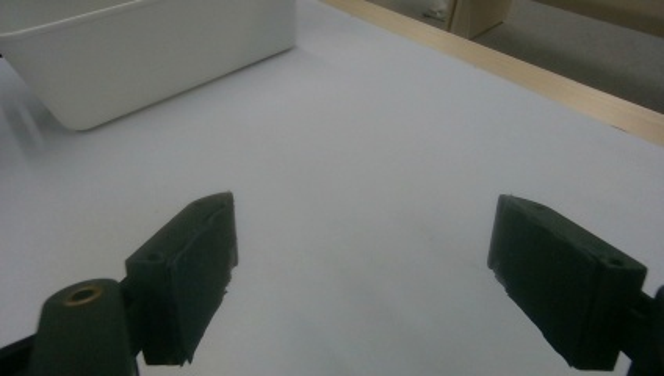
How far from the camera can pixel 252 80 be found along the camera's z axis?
37.2cm

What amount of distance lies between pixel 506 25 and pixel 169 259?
2.412 meters

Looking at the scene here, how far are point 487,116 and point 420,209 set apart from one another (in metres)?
0.140

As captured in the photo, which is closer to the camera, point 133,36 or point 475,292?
point 475,292

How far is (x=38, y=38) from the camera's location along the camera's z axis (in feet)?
0.824

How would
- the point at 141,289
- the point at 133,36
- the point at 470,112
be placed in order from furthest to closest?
the point at 470,112 → the point at 133,36 → the point at 141,289

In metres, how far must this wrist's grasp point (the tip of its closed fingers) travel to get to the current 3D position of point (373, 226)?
0.134

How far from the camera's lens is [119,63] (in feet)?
0.967

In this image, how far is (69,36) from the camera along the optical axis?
0.262 metres

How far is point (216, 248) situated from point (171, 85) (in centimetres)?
30.9

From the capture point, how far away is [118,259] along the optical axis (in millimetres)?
227

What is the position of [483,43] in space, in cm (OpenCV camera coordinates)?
(83.4, -79.7, 186.4)

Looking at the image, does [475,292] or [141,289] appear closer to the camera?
[141,289]

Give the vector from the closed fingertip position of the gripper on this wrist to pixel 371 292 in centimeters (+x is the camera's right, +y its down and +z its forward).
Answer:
(1.6, 5.8, 9.8)

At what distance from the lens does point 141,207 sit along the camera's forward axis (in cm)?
25.6

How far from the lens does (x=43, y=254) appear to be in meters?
0.230

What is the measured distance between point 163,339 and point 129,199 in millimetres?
232

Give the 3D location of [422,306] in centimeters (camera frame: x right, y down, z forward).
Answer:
(5.4, 7.1, 20.4)

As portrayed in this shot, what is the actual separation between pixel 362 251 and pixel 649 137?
321mm

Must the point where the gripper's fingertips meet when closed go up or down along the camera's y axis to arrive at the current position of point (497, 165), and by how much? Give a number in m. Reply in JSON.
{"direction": "up", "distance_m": 0.025}

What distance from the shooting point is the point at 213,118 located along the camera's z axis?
32.7cm

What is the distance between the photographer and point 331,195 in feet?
0.863

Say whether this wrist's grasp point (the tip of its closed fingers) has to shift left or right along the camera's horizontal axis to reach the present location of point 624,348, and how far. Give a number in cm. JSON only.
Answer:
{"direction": "right", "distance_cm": 4.8}

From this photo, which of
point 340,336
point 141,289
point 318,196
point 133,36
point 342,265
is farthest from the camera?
point 133,36

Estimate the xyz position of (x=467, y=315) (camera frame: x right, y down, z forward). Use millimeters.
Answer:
(80, 75, 200)

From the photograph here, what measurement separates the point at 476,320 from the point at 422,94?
0.233 metres
